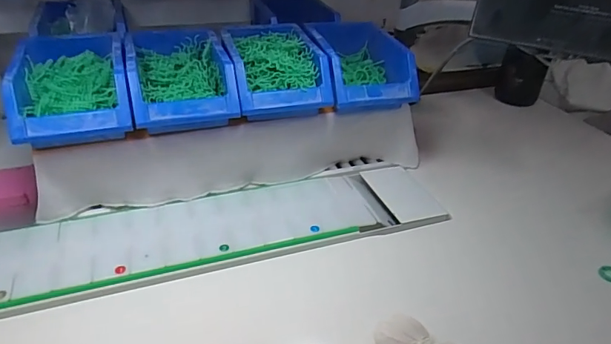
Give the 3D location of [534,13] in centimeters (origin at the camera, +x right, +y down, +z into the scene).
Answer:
(29.4, -20.3, 57.1)

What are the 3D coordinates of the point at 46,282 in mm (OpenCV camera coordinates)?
(-273, 116, 468)

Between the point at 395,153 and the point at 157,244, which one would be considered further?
the point at 395,153

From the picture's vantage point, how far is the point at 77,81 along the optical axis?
538 millimetres

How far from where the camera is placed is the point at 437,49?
3.516ft

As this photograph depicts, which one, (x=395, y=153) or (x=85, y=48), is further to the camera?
(x=395, y=153)

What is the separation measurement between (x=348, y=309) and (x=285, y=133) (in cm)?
41.5

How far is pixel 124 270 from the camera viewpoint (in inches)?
19.31

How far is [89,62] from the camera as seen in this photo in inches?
22.16

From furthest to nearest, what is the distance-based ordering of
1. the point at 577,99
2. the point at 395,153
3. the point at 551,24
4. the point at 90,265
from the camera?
the point at 577,99, the point at 395,153, the point at 551,24, the point at 90,265

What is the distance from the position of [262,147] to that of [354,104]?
0.138 meters

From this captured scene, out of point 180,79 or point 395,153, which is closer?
point 180,79

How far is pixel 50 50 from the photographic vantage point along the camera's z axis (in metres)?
0.576

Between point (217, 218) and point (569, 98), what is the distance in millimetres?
969

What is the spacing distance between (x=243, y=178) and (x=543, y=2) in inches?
17.86

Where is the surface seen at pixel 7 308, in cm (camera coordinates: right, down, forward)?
(-30.5, 14.0, 45.6)

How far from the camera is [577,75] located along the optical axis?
1136 mm

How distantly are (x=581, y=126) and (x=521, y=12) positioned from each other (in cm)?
46.4

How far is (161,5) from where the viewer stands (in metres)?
0.808

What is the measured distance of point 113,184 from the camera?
0.574m

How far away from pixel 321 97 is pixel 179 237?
0.829 feet

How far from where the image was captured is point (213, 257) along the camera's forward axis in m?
0.516

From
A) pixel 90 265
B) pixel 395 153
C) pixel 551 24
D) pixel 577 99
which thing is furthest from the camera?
pixel 577 99
